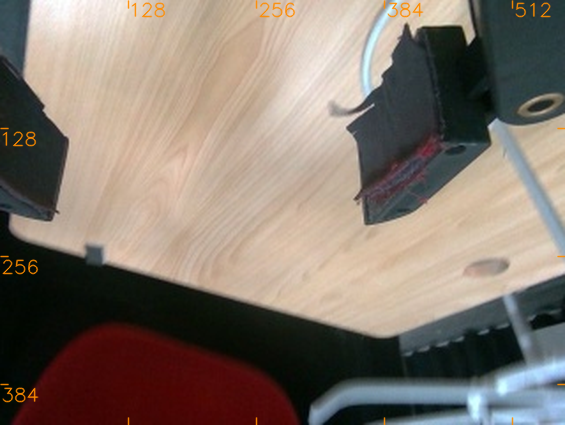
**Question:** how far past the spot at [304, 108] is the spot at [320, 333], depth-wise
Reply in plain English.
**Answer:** Subtracting the depth of the spot at [304, 108] from that of the spot at [320, 333] gives 1345 mm.

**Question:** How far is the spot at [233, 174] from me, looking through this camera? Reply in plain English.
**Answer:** In camera coordinates, the spot at [233, 174] has a depth of 345 mm.

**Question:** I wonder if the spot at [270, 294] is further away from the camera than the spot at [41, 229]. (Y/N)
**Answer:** Y.

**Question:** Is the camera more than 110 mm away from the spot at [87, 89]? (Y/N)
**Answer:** Y.

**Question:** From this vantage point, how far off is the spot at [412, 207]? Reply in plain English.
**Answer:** Seen from the camera, the spot at [412, 207] lies at a depth of 91 mm.

